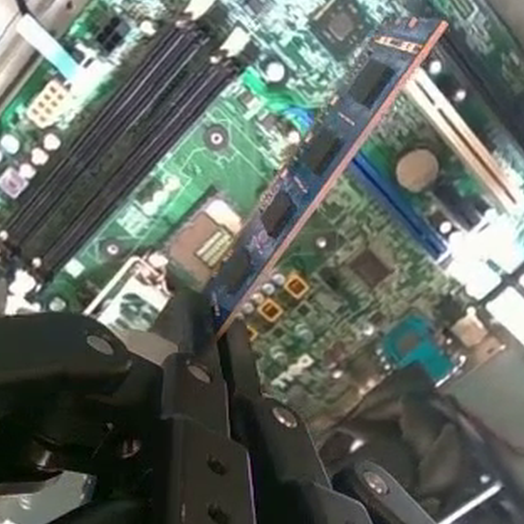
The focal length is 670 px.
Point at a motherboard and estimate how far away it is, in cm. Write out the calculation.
Pixel: (115, 180)
Edge pixels: (87, 3), (458, 314)
Size in pixels = √((458 - 87)² + (314 - 3)²) = 484 px
True size ≈ 23.4 cm
Distance = focal length · true size / size in pixels = 670 · 23.4 / 484 = 32.4 cm
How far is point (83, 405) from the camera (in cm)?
10.7
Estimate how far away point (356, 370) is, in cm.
37.4
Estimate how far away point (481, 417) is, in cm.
30.2
